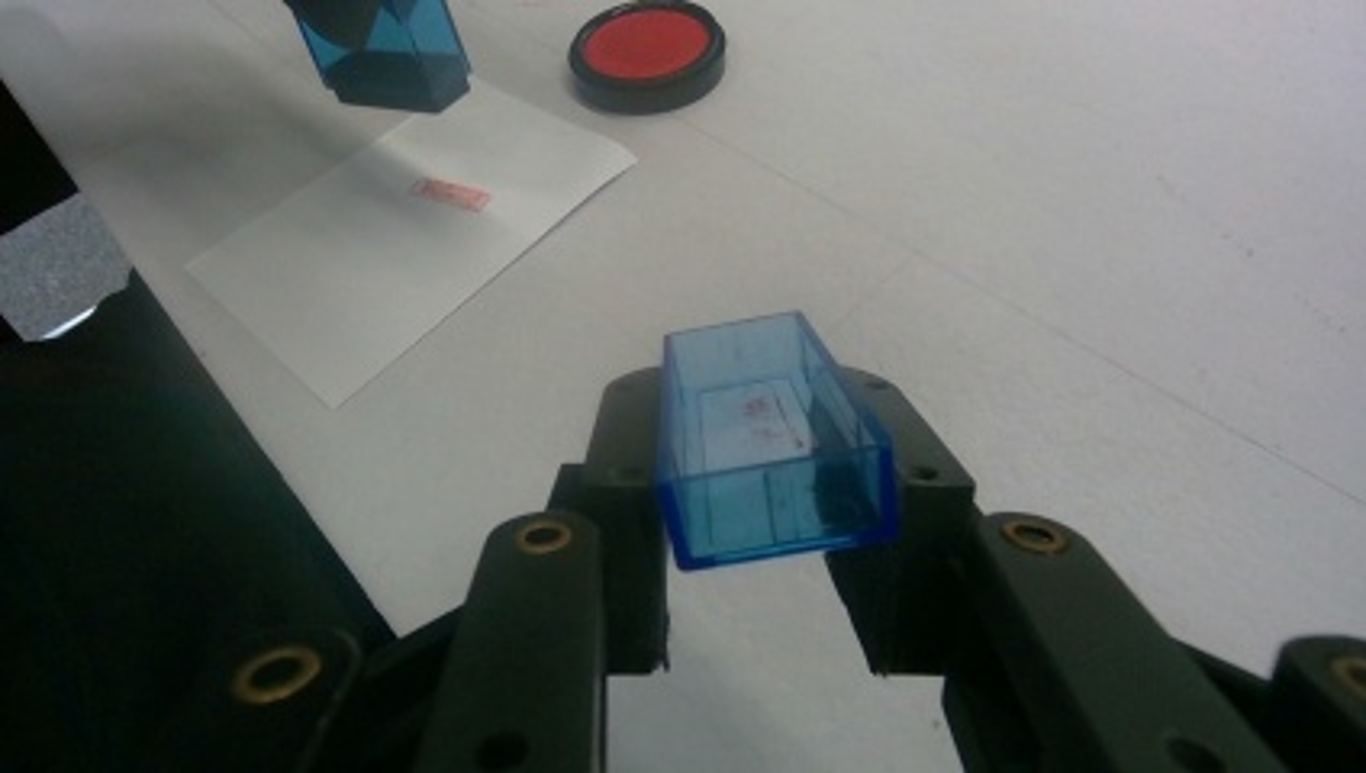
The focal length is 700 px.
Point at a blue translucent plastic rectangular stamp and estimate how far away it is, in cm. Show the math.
Pixel: (774, 475)
Edges: (658, 453), (875, 421)
Size in the image = √((875 - 658)² + (453 - 421)²) = 219 px
True size ≈ 2.5 cm
Depth = focal length · true size / size in the image = 700 · 2.5 / 219 = 8.0 cm
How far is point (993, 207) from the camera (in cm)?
25.1
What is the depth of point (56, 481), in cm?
22.3
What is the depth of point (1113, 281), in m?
0.229
